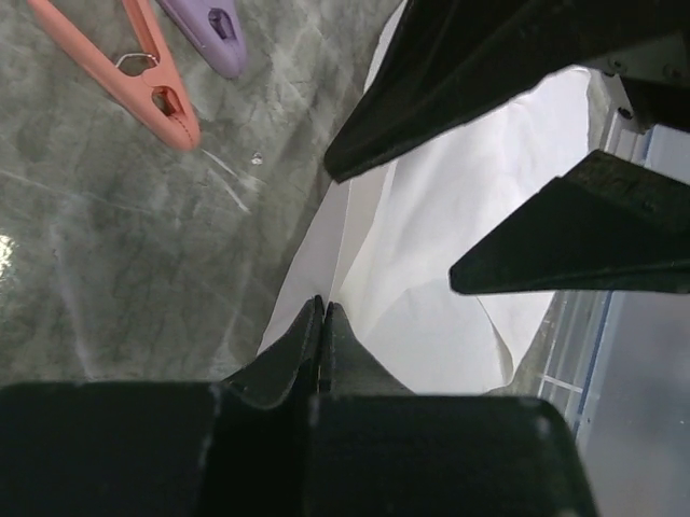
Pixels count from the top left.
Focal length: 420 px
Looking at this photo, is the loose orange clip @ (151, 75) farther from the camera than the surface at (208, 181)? no
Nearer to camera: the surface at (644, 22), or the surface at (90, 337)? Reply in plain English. Of the surface at (644, 22) and the surface at (90, 337), nearest the camera position is the surface at (644, 22).
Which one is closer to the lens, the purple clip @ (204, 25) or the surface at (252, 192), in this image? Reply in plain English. Weighing the purple clip @ (204, 25) against the surface at (252, 192) for camera distance, the nearer is the purple clip @ (204, 25).
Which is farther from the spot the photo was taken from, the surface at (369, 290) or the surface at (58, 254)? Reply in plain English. Of the surface at (369, 290) and the surface at (58, 254), the more remote from the camera is the surface at (369, 290).
